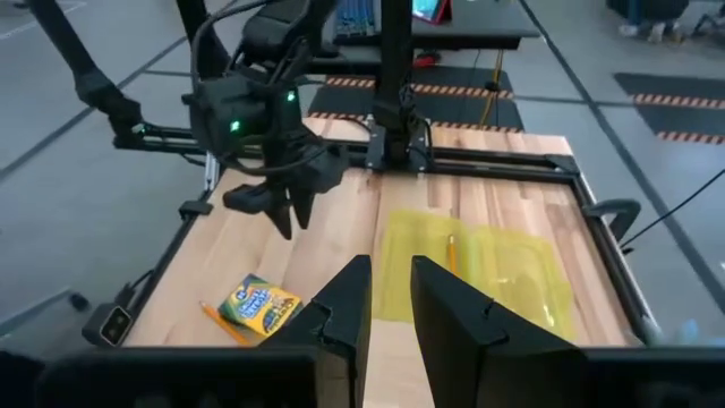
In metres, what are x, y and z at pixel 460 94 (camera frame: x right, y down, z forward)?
(0.738, -0.803, 2.648)

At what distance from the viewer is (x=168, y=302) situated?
21.84 inches

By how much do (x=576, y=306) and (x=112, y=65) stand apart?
3.811 metres

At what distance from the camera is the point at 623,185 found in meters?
2.053

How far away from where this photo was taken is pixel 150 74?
3.009 m

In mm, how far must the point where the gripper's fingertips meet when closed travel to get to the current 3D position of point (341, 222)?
573

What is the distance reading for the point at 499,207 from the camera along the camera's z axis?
2.339ft

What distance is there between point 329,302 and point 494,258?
59.5cm

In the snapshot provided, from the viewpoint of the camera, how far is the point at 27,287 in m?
1.542

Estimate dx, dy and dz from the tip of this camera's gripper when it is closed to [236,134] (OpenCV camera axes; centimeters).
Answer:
(-14.2, -9.5, 28.5)

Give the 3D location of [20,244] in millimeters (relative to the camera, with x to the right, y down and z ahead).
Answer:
(-1593, 182, 1713)

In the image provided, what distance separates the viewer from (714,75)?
306.2 cm

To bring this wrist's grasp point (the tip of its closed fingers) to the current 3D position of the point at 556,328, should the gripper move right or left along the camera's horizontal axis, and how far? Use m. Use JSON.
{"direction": "right", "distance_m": 0.278}

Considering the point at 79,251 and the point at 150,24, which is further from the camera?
the point at 150,24

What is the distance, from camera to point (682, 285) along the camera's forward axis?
5.200ft

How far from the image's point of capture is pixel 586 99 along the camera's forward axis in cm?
277.9

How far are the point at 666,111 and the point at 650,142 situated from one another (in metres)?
0.508

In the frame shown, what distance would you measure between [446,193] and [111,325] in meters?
0.600

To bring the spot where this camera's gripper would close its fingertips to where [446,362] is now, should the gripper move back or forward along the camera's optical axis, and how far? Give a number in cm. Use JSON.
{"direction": "back", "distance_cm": 3.5}

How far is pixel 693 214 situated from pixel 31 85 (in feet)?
14.865

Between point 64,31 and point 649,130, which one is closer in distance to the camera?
point 64,31

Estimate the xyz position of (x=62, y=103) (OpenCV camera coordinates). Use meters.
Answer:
(-2.173, -0.749, 2.665)

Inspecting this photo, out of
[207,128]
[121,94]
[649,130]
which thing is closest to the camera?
[207,128]

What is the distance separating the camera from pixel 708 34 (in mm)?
3715

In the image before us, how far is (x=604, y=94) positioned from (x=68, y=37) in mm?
3307

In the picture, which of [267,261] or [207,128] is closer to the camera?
[207,128]

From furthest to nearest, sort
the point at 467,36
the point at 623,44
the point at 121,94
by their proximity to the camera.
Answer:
the point at 623,44 → the point at 467,36 → the point at 121,94
